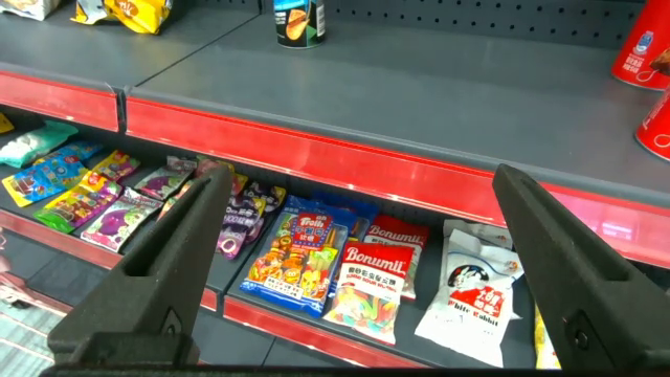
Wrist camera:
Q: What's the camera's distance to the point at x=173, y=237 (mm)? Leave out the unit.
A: 88
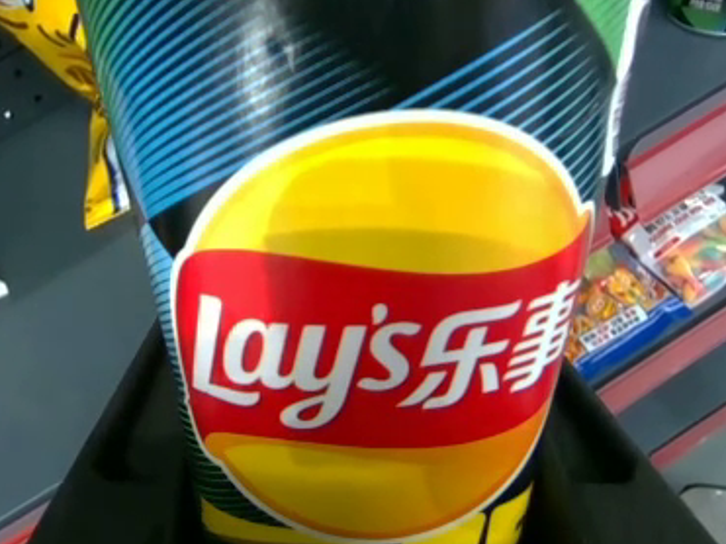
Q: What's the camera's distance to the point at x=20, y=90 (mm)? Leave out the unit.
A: 436
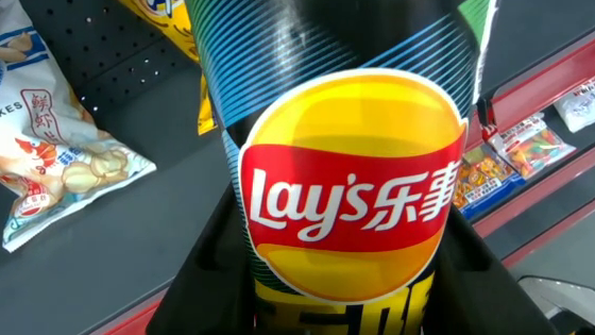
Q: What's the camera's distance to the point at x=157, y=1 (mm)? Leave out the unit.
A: 354
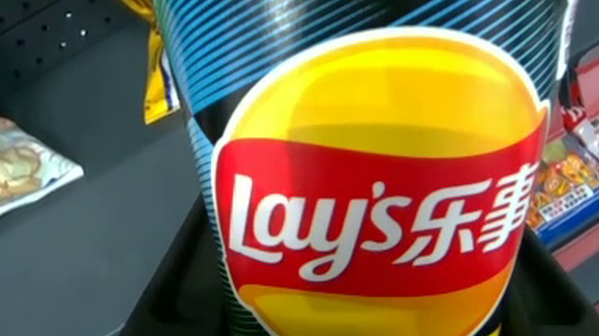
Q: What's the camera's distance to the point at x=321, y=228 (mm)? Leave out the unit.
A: 55
